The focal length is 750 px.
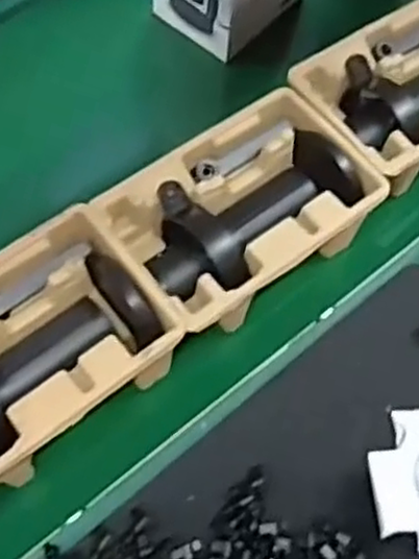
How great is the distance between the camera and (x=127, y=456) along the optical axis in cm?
68.6

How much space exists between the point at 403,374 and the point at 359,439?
72 mm

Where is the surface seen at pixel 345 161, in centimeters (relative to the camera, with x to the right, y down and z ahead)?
(12.3, -10.7, 67.0)

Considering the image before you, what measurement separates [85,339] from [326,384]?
21.7 cm

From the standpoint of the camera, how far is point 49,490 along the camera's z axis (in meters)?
0.670

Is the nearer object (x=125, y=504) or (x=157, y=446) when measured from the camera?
(x=125, y=504)

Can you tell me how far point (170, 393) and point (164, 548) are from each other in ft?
0.475

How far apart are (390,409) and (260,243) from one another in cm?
18.8

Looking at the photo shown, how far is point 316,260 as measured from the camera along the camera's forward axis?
73.4cm

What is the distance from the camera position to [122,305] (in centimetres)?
61.7

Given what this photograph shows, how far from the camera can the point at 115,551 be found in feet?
1.964

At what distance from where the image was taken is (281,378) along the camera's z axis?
0.677 metres

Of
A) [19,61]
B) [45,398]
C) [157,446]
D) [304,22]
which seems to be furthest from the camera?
[304,22]

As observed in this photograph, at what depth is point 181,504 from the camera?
625mm

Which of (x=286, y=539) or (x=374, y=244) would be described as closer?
(x=286, y=539)

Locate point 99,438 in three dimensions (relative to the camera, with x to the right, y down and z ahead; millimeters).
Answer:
(-96, 139, 684)

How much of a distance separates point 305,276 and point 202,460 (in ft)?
0.659

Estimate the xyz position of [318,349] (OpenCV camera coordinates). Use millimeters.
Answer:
(99, 63, 686)

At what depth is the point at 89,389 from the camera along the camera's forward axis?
55.9cm

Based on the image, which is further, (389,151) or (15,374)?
(389,151)

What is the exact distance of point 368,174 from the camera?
65.4cm

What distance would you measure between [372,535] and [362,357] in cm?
15.1

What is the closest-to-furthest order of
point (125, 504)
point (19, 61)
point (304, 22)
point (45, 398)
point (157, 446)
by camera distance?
point (45, 398) → point (125, 504) → point (157, 446) → point (19, 61) → point (304, 22)
